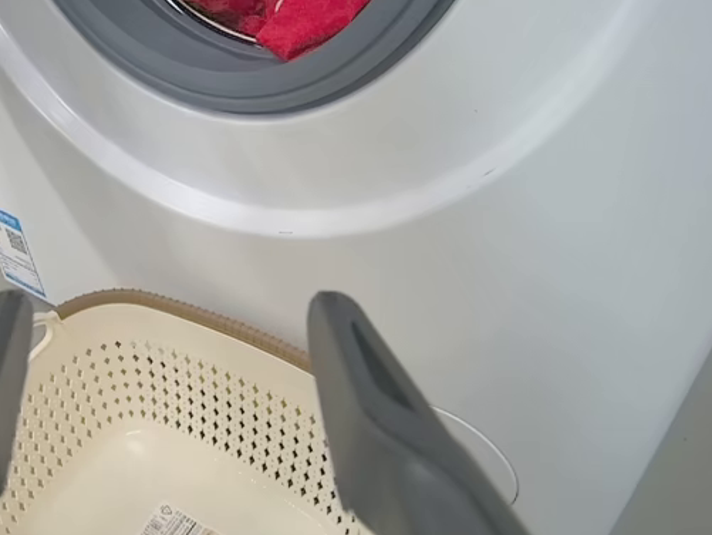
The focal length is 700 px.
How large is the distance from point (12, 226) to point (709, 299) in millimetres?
557

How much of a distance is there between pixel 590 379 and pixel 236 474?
297 millimetres

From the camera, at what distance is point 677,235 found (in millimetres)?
348

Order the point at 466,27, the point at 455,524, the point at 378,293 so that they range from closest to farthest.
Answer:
the point at 455,524 < the point at 466,27 < the point at 378,293

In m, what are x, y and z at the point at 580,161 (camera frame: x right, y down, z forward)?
(0.094, -0.047, 0.345)

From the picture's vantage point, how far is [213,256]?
507 mm

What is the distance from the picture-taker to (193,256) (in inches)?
20.36

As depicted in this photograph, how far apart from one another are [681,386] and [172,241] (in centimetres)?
32.2

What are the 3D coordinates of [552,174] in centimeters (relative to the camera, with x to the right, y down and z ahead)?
(8.5, -4.2, 35.4)

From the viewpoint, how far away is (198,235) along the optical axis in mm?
498

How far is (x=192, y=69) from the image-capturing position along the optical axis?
1.438 ft

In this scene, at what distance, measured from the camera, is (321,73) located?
393mm

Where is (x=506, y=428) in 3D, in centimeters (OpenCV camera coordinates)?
(8.7, 9.9, 47.1)

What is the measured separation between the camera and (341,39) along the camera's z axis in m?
0.38

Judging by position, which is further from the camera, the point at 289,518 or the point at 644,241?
the point at 289,518

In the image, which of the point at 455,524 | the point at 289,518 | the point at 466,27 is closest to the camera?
the point at 455,524

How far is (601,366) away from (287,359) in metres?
0.20

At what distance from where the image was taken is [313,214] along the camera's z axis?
455 millimetres

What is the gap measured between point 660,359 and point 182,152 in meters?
0.30

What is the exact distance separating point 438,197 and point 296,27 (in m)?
0.14

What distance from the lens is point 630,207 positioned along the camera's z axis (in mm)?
348

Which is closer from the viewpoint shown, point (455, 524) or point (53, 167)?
point (455, 524)

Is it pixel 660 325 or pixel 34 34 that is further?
pixel 34 34
